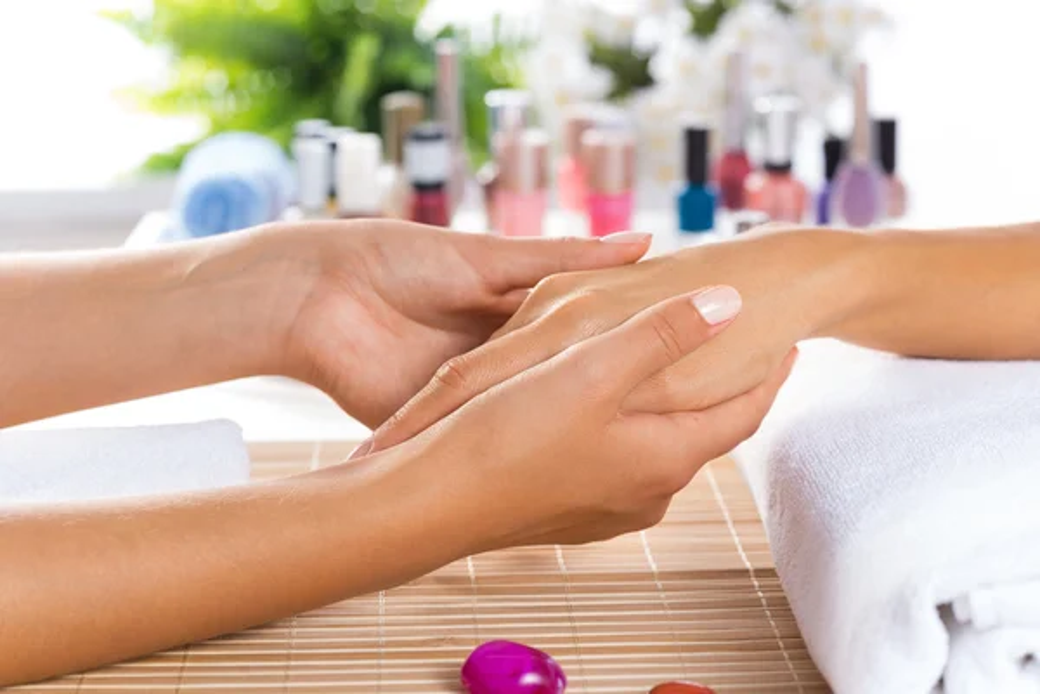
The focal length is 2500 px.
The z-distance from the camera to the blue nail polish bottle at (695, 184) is 57.1 in.
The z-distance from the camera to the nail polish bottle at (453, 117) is 60.3 in.
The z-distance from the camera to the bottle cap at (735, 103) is 59.4 in.
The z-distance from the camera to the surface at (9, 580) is 36.1 in.
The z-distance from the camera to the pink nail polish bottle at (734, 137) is 59.7 in.
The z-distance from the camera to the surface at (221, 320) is 42.4 in.
